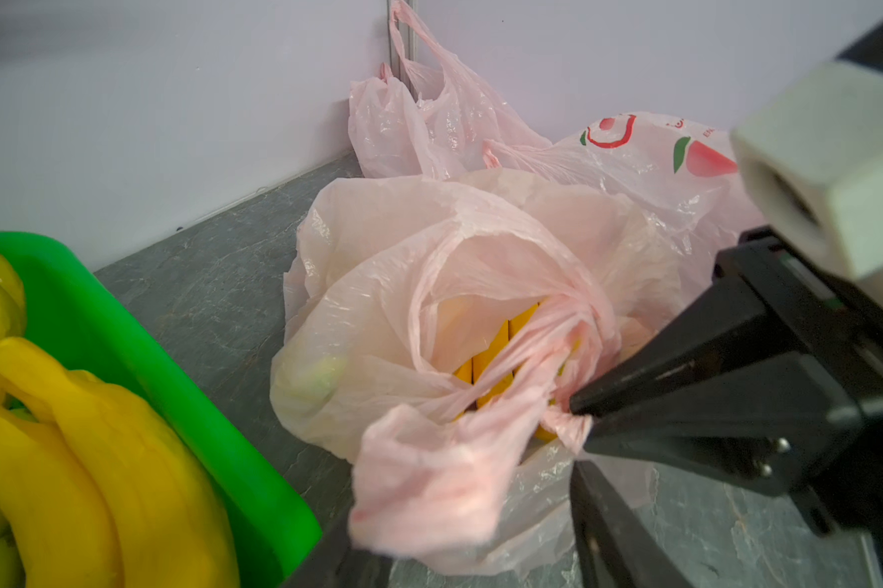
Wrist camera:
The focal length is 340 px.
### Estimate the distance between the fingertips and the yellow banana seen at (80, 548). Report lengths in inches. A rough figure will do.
7 in

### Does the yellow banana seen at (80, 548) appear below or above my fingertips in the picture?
below

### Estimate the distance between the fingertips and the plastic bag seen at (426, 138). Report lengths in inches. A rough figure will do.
16 in

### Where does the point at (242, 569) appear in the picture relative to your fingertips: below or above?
below

